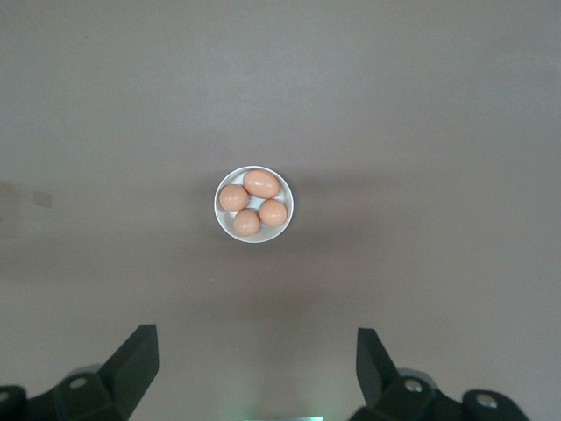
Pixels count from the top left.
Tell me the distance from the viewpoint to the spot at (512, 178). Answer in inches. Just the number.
21.9

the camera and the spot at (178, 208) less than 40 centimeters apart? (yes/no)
No

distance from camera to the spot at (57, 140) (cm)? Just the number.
52.7

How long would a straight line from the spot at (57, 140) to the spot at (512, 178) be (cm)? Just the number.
73.6

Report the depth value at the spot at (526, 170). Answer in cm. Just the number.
55.4

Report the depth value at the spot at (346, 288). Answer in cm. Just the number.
59.7

